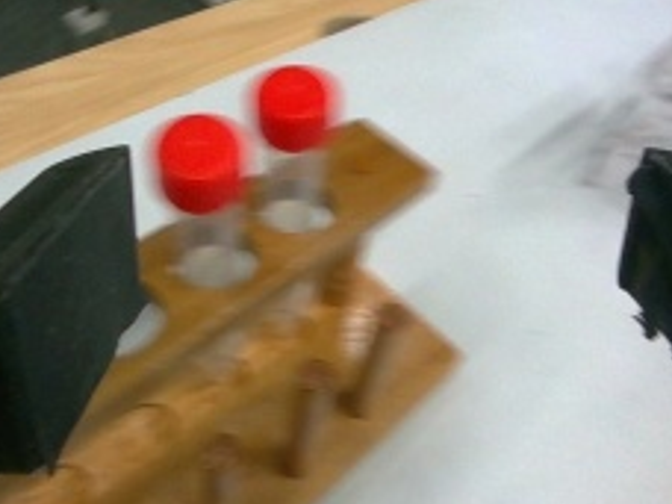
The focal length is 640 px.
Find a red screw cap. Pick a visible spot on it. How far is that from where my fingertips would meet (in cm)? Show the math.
Where the fingertips would meet: at (375, 205), depth ≈ 11.4 cm
Red screw cap: at (198, 145), depth ≈ 13.7 cm
Forward = object depth - fingertip depth = 13.7 - 11.4 = 2.3 cm
Right of the fingertips ≈ -3.6 cm
Down from the fingertips ≈ -1.1 cm
Straight-line distance = √(forward² + right² + down²) = √(2.3² + (-3.6)² + (-1.1)²) = 4.4 cm
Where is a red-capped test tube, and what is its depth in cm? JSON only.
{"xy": [296, 101], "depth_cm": 15.1}
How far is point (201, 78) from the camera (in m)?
0.403
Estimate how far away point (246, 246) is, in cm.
17.7
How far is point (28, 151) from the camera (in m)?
0.342
